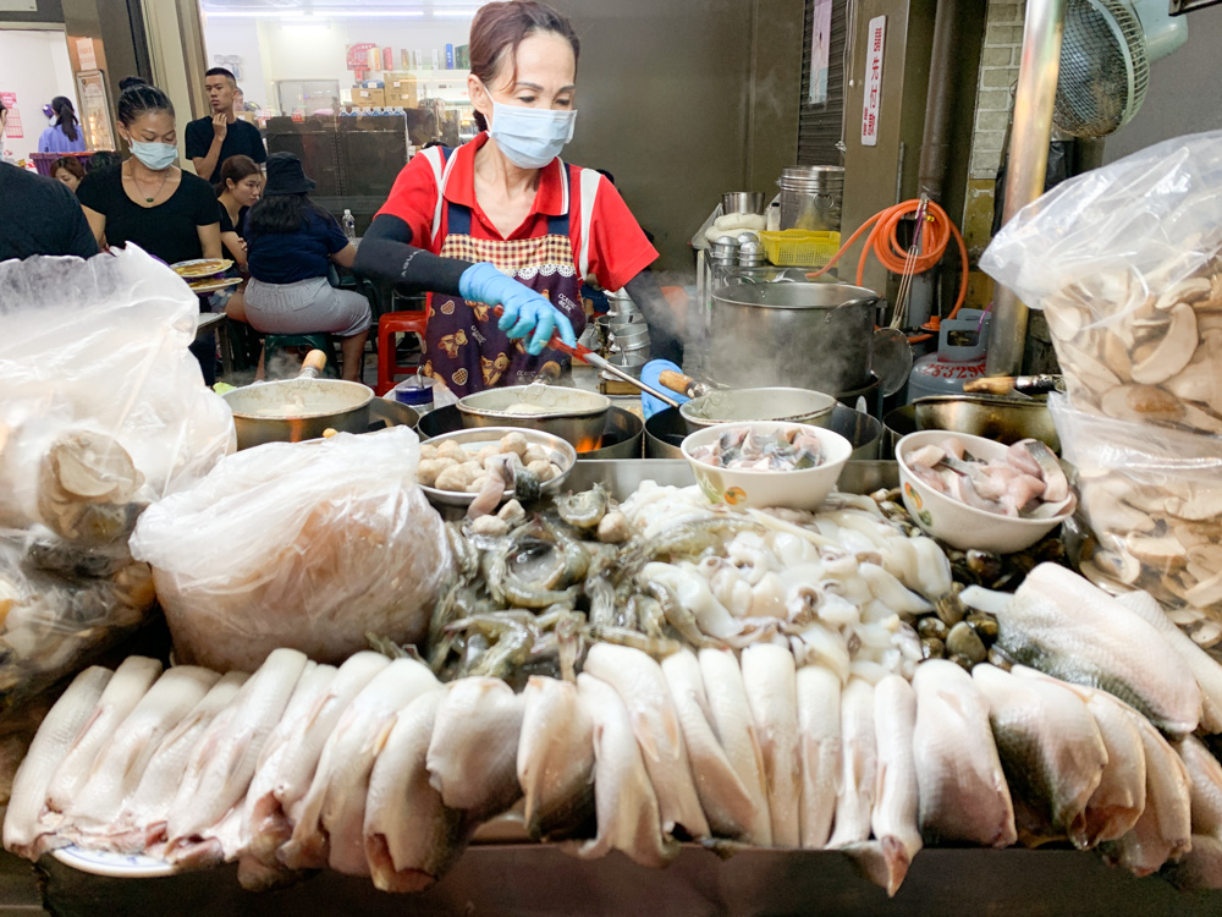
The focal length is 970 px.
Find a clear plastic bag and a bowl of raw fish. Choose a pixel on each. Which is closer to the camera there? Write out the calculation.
Clear plastic bag: pixel (298, 552), depth ≈ 79.5 cm
Bowl of raw fish: pixel (968, 516), depth ≈ 91.3 cm
Compare the depths: 79.5 < 91.3
Closer: clear plastic bag
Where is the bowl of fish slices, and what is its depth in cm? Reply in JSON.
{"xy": [983, 489], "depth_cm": 94.9}
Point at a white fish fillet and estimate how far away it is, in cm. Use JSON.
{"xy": [230, 757], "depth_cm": 72.9}
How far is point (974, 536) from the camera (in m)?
0.922
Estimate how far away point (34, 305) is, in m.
0.915
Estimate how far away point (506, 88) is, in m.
1.683
